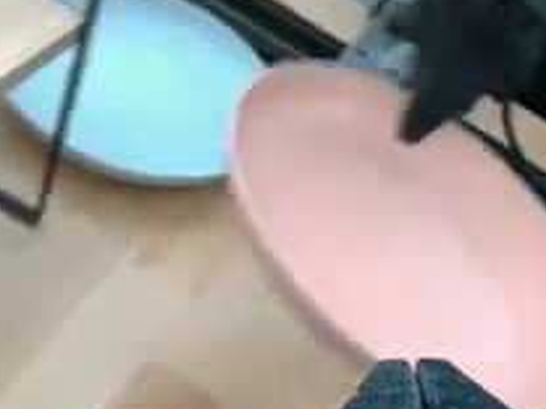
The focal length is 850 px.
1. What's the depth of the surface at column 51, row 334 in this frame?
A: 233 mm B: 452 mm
B
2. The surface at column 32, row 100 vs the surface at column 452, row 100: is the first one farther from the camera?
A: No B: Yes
B
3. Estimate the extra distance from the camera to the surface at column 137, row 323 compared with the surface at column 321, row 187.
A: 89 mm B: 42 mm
A
